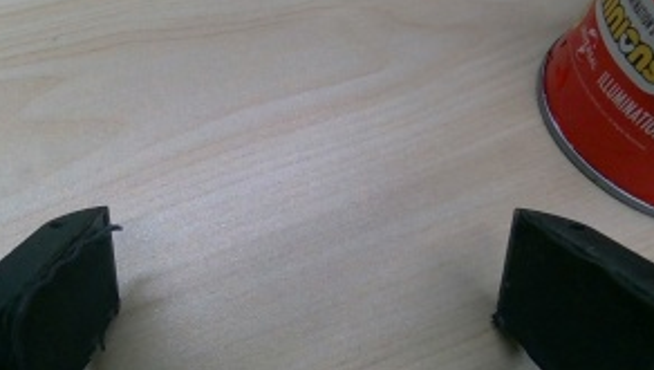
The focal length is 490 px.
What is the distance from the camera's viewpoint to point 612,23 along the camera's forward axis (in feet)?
0.375

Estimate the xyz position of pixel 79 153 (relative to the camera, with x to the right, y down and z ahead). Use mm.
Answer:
(-62, -8, 117)

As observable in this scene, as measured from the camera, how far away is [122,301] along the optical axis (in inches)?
3.88

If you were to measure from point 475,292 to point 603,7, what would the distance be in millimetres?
70

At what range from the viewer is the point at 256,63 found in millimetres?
138

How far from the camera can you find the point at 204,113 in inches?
5.01

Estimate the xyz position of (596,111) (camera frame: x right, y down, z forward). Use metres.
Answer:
(0.062, -0.017, 0.122)

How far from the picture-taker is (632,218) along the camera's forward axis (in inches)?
4.90

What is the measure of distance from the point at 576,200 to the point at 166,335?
10.1 cm

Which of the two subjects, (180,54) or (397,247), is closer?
(397,247)

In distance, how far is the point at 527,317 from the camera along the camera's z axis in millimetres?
87

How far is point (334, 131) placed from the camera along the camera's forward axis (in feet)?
0.422

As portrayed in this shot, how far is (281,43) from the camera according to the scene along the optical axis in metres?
0.143

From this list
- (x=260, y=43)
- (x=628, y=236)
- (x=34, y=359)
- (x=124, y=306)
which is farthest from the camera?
(x=260, y=43)

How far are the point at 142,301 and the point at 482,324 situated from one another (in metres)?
0.073

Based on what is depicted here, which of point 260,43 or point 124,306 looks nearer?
point 124,306

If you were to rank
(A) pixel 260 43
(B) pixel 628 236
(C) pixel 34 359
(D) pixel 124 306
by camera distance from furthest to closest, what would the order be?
1. (A) pixel 260 43
2. (B) pixel 628 236
3. (D) pixel 124 306
4. (C) pixel 34 359

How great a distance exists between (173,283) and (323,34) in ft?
0.280

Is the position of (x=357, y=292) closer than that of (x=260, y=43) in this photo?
Yes

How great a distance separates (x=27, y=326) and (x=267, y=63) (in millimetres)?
99

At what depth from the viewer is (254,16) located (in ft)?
0.485

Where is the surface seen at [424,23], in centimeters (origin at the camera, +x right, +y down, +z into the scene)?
(2.8, -4.8, 15.3)
